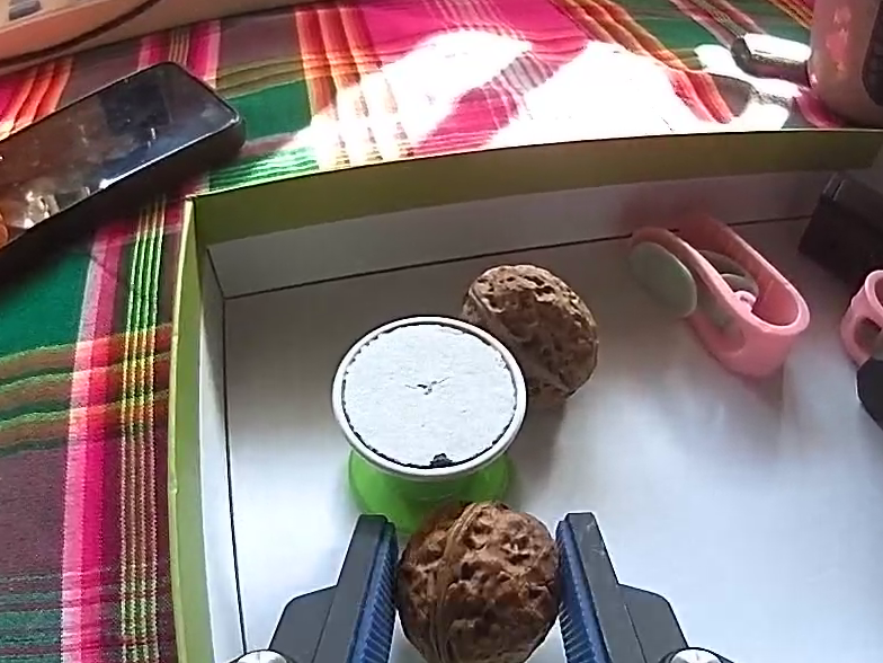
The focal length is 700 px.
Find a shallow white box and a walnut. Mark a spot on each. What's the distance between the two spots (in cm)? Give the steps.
Shallow white box: at (756, 495), depth ≈ 14.6 cm
Walnut: at (531, 328), depth ≈ 14.0 cm
Offset across the image ≈ 6.4 cm
Depth offset = 14.6 - 14.0 = 0.6 cm
Distance = √(offset across the image² + depth offset²) = √(6.4² + 0.6²) = 6.4 cm
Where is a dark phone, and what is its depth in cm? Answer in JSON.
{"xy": [24, 202], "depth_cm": 18.6}
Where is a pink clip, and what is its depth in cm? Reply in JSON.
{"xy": [733, 292], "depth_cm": 15.9}
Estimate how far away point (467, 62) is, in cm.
25.6
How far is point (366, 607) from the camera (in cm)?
9.5
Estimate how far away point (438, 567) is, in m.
0.107
